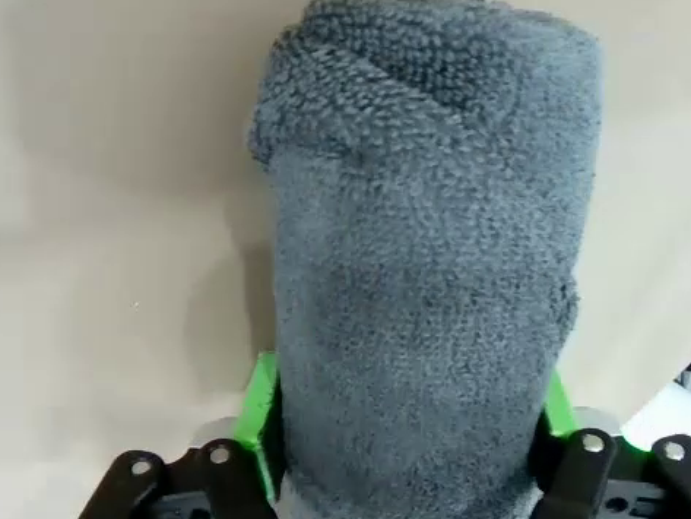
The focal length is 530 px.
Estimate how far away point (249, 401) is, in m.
0.113
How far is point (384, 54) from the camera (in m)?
0.087
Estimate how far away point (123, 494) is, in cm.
8.2
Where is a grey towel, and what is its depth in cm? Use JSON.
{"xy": [424, 132], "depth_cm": 8.5}
